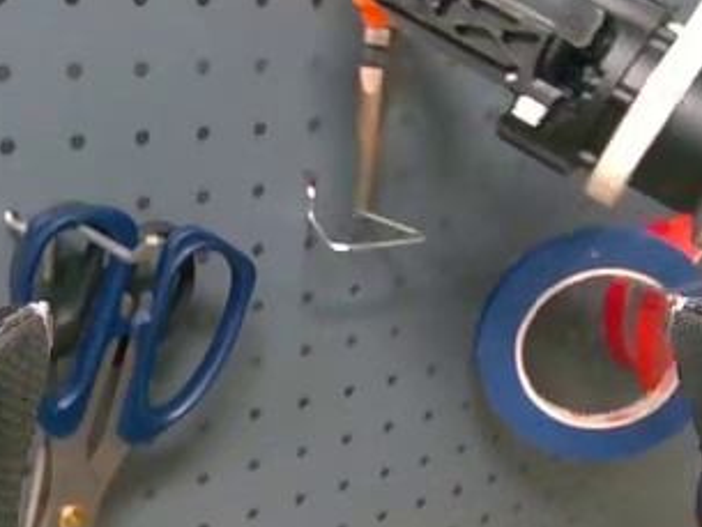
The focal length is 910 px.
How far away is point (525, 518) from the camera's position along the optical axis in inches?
20.92

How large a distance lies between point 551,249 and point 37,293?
0.23 metres

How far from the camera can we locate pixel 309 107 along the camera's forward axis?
1.189ft

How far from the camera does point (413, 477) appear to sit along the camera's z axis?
1.530 feet

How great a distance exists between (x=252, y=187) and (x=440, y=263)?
0.11 meters

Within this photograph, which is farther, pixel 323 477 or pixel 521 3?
pixel 323 477

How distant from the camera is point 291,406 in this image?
0.40 meters

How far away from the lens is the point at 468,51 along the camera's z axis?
0.983 ft

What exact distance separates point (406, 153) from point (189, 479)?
0.554ft

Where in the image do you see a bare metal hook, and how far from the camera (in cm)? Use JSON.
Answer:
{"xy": [341, 247], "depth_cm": 38.6}

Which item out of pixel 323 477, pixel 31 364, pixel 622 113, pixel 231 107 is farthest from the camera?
pixel 323 477

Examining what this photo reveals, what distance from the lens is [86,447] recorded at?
1.030 feet

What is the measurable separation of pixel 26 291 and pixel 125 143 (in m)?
0.07

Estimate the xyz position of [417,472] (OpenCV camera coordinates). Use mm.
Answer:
(33, 107, 467)

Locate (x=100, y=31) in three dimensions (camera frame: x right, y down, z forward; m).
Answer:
(-0.087, -0.081, 0.307)

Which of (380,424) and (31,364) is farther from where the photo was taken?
(380,424)

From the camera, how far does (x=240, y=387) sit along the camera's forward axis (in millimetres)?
385

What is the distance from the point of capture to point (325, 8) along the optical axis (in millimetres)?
355
